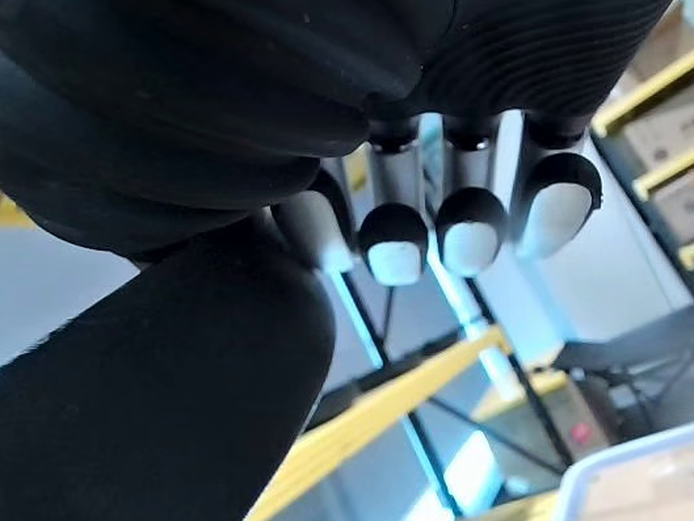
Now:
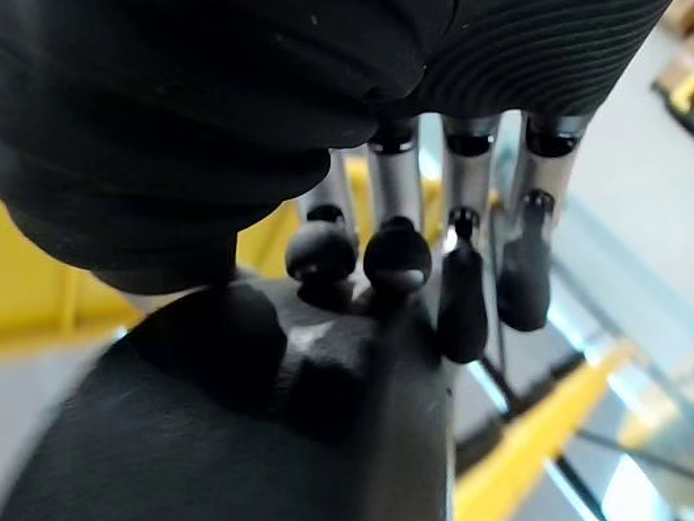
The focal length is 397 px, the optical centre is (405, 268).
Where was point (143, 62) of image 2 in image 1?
on the gripper
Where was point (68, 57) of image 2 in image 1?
on the gripper
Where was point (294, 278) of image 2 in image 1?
moved
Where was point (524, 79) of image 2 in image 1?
on the gripper
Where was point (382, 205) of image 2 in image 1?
on the gripper
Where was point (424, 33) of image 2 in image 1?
on the gripper
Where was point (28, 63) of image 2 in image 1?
on the gripper
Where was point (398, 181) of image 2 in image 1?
on the gripper
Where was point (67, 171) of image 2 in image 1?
on the gripper
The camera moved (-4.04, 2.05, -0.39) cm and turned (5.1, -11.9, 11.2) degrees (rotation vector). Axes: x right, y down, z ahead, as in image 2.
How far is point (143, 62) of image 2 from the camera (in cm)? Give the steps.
In image 1: it moves with the camera, so can't triangulate
Depth by eye: about 4.3 cm
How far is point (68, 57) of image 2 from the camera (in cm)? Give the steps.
In image 1: it moves with the camera, so can't triangulate
Depth by eye: about 4.0 cm
